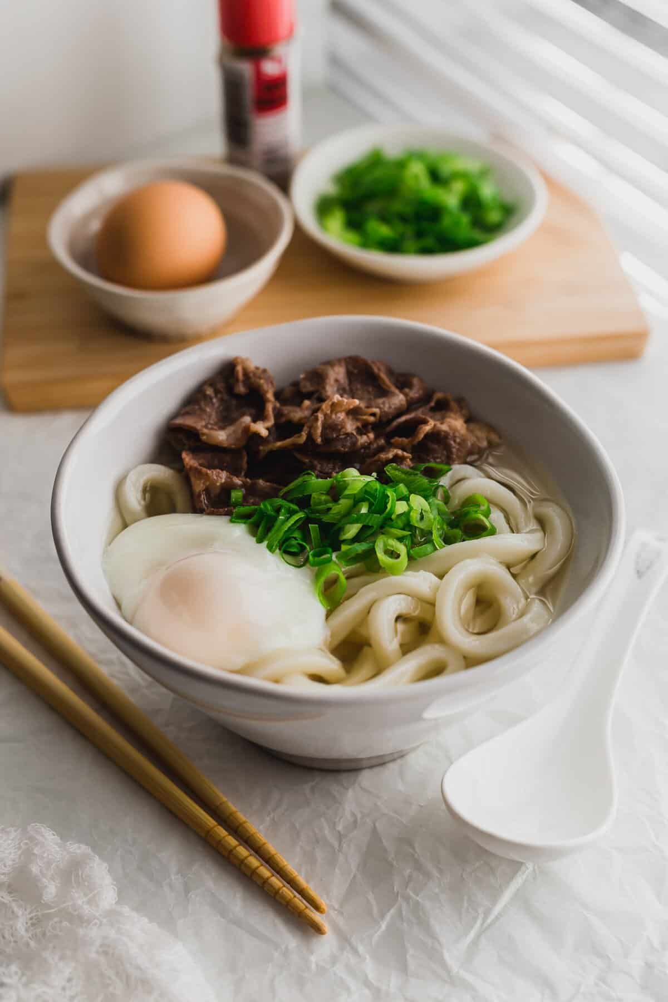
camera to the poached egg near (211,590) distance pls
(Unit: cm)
Roughly 44.9 centimetres.
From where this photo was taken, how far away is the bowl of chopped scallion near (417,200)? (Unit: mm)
Its depth is about 659 millimetres.
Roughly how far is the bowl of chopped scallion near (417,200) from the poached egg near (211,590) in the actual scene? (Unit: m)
About 0.274 metres apart.
